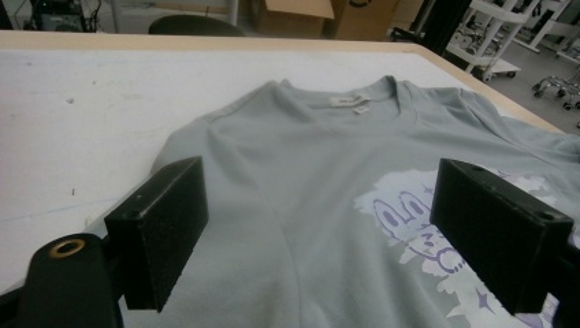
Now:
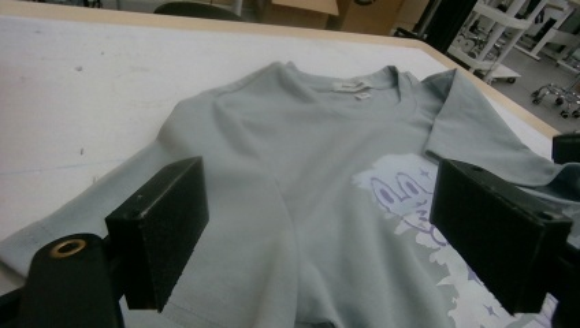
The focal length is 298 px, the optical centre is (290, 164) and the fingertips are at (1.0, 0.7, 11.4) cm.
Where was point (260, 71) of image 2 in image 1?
[255, 92]
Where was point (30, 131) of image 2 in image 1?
[20, 173]
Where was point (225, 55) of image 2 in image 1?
[218, 76]
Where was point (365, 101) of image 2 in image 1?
[364, 116]
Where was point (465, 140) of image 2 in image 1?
[468, 150]
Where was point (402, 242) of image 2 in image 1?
[408, 272]
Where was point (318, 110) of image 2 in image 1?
[315, 128]
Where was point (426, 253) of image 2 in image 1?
[433, 283]
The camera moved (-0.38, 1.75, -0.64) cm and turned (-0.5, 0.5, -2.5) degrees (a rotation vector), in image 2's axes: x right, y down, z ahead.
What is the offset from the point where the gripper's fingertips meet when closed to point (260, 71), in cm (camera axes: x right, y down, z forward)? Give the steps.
Same point in image 1: (255, 92)
Lens distortion: small
With the camera's turn undone = (255, 92) rotated by (0.5, -0.5, 2.5) degrees = (256, 88)
Disparity in y = 88 - 71 = 17 px
Pixels from centre = 88 - 164 = -76 px
Depth = (focal length × move down - pixels from centre × move ahead) / disparity = (298 × 1.75 - (-76) × (-0.64)) / 17 = (521.5 - 48.64) / 17 = 472.86 / 17 = 27.8 cm
Right of the camera = (x - centre x) × depth / focal length = (260 - 290) × 27.8 / 298 = -2.8 cm
Down from the camera = (y - centre y) × depth / focal length = (71 - 164) × 27.8 / 298 = -8.7 cm
Offset = (right, down, depth) - fingertips = (-2.8, -8.7, 27.8) - (1.0, 0.7, 11.4) = (-3.8, -9.4, 16.4) cm
Between the fingers? no
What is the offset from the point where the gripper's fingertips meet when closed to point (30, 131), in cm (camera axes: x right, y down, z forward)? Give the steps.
Same point in image 1: (20, 173)
Lens distortion: small
With the camera's turn undone = (20, 173) rotated by (0.5, -0.5, 2.5) degrees = (15, 159)
Disparity in y = 159 - 131 = 28 px
Pixels from centre = 159 - 164 = -5 px
Depth = (focal length × move down - pixels from centre × move ahead) / disparity = (298 × 1.75 - (-5) × (-0.64)) / 28 = (521.5 - 3.2) / 28 = 518.3 / 28 = 18.5 cm
Right of the camera ≈ -16.3 cm
Down from the camera ≈ -2.1 cm
Offset = (right, down, depth) - fingertips = (-16.3, -2.1, 18.5) - (1.0, 0.7, 11.4) = (-17.3, -2.8, 7.1) cm
Between the fingers? no
